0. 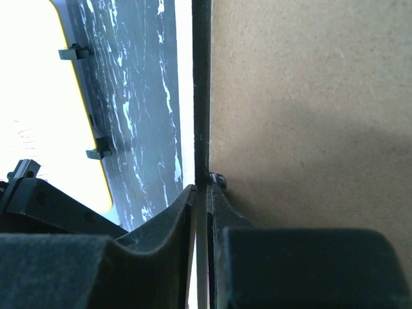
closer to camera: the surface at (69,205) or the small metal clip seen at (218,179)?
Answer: The small metal clip seen at (218,179), it seems.
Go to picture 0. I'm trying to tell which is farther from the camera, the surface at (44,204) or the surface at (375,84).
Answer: The surface at (44,204) is further.
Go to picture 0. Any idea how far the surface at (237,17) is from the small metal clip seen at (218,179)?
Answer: They're about 0.08 metres apart.
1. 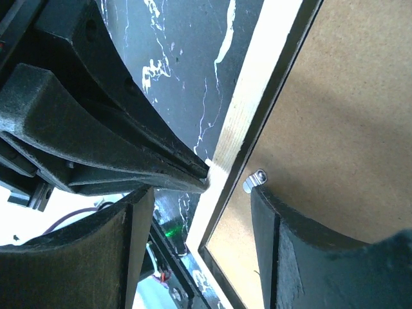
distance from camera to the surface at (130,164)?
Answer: Looks like 0.13 metres.
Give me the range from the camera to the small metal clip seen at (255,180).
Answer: The camera is 0.15 metres from the small metal clip seen at (255,180).
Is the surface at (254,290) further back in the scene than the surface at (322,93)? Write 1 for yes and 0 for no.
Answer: 1
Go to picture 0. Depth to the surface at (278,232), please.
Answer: Roughly 0.03 metres.
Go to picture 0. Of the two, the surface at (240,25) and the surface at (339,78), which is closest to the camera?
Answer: Looks like the surface at (339,78).
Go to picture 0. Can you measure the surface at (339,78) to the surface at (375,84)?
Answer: 0.01 metres
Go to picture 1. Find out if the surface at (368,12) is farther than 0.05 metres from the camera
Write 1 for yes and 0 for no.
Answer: 1
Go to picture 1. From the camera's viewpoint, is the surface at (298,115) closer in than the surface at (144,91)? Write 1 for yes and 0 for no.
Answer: 1
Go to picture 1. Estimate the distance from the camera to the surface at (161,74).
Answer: Maybe 0.23 metres.
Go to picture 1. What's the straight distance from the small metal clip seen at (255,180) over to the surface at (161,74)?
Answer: Roughly 0.13 metres in a straight line.
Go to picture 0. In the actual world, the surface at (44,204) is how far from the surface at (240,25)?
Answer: Roughly 0.14 metres.
